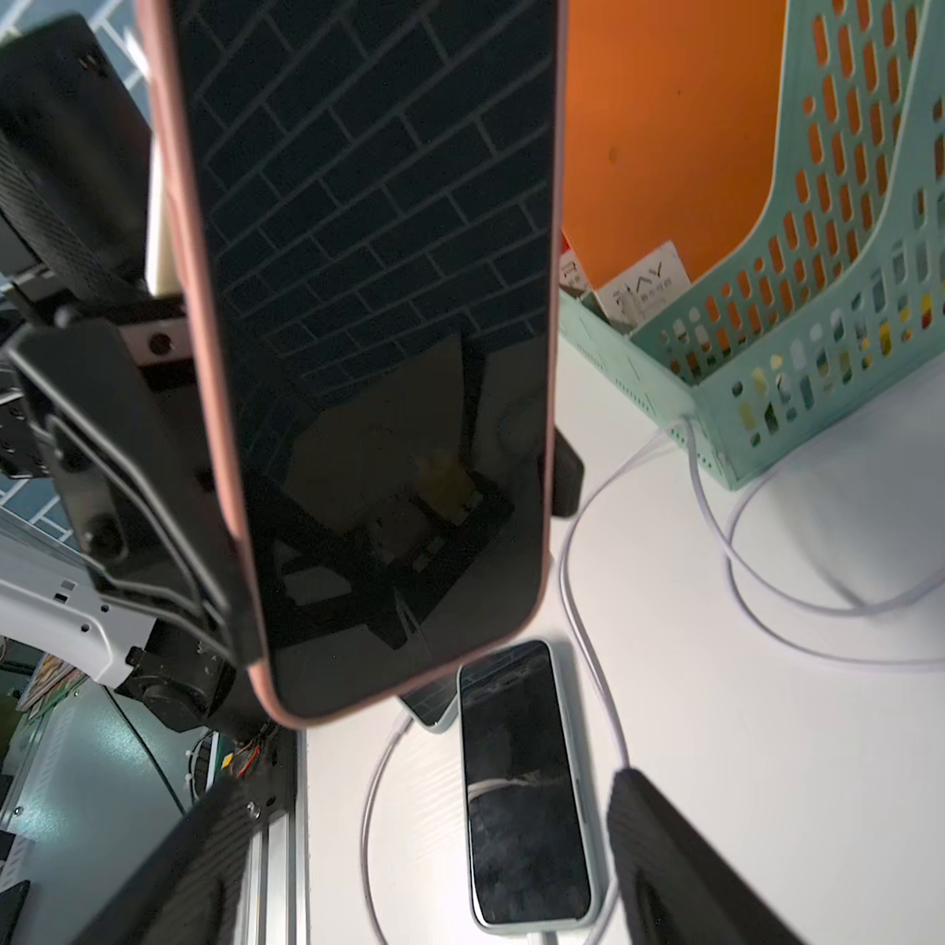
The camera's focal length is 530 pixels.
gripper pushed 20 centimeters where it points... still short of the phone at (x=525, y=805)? no
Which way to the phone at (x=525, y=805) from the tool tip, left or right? Pretty sure it's right.
